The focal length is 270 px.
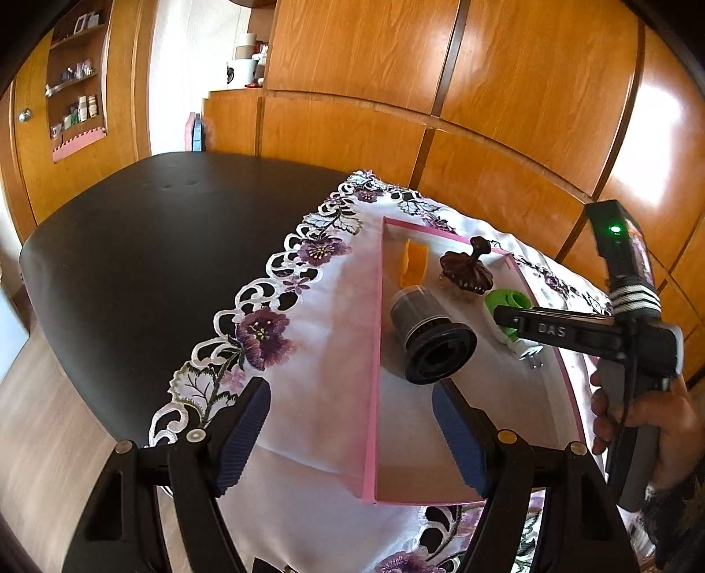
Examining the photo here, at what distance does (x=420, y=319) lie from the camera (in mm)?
182

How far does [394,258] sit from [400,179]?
307mm

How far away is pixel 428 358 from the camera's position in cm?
18.2

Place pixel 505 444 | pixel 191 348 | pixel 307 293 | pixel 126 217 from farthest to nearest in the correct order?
pixel 126 217 → pixel 307 293 → pixel 191 348 → pixel 505 444

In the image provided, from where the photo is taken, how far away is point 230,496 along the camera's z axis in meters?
0.122

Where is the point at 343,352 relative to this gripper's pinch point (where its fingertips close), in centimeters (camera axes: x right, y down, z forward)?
(-0.6, 0.0, 8.1)

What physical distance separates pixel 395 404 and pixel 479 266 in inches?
6.97

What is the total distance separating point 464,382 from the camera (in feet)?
0.678

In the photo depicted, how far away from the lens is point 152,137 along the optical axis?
1101mm

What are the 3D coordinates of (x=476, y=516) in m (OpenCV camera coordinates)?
(0.087, 0.145, 0.131)

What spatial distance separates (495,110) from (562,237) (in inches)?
12.25

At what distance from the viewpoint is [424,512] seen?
13.6cm

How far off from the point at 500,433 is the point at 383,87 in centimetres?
56.6

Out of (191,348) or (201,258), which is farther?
(201,258)

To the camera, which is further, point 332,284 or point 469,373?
point 332,284

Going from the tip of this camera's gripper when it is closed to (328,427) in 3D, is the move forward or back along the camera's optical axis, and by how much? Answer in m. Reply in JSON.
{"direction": "forward", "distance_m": 0.036}

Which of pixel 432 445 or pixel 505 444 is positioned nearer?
pixel 505 444

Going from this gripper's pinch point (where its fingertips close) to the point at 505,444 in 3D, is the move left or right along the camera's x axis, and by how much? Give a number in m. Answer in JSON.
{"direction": "right", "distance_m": 0.048}

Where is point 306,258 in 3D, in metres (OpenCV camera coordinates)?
(-0.048, -0.054, 0.288)

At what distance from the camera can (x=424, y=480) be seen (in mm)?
148

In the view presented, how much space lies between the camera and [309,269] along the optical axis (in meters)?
0.275

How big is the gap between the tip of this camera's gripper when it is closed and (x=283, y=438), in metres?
0.069

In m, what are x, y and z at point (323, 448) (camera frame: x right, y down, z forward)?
(-0.018, 0.089, 0.156)

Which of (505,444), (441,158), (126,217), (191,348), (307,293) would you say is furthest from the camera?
(441,158)

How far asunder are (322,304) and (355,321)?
0.034 metres

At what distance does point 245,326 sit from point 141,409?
0.365ft

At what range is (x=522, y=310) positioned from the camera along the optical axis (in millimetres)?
174
